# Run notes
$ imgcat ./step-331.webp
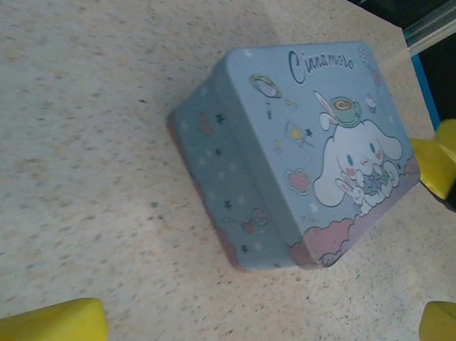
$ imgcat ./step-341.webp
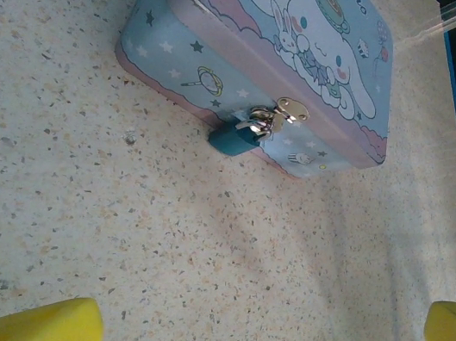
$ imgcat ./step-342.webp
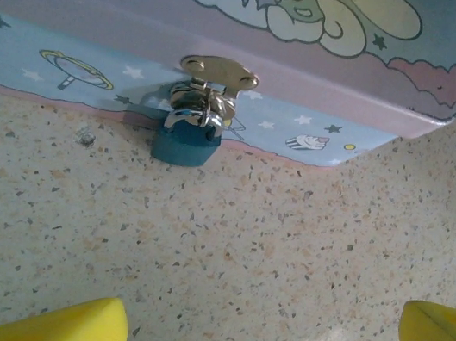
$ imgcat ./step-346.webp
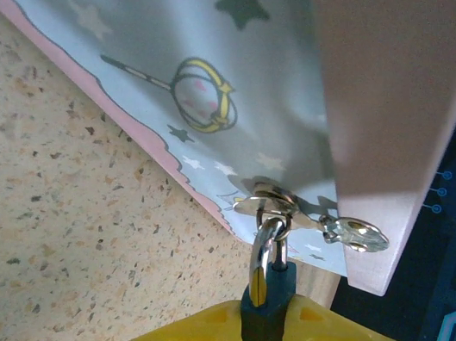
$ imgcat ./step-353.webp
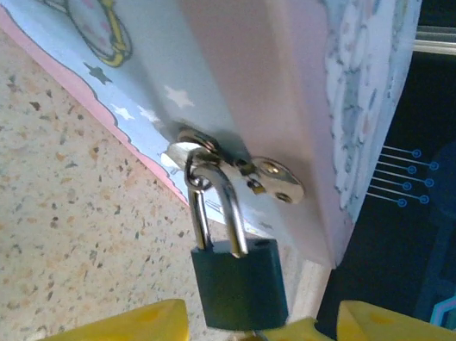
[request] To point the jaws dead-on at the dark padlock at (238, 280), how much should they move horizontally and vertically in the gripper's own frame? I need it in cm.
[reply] That's 0.7 cm to the left and 1.0 cm up.
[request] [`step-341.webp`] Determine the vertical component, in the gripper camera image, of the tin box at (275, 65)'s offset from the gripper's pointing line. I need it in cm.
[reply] The tin box at (275, 65) is 5.4 cm up.
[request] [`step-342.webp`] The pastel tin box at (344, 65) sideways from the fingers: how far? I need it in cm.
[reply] Close to 2.4 cm to the right.
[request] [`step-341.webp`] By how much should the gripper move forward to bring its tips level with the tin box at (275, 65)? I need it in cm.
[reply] Roughly 10.7 cm ahead of the tips.
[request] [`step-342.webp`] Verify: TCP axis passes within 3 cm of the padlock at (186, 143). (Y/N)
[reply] N
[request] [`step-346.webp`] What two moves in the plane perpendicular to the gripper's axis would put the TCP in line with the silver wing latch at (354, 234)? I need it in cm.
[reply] Needs 2.3 cm to the right and 2.5 cm up to point at the silver wing latch at (354, 234).
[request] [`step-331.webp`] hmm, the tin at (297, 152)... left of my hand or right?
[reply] Pretty sure it's right.
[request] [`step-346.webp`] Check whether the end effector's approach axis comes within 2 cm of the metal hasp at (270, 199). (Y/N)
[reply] N
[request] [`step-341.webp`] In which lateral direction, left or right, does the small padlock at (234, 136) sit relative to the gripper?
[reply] Hmm, left.
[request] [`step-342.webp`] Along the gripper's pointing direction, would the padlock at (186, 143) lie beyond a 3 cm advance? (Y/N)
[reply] Y
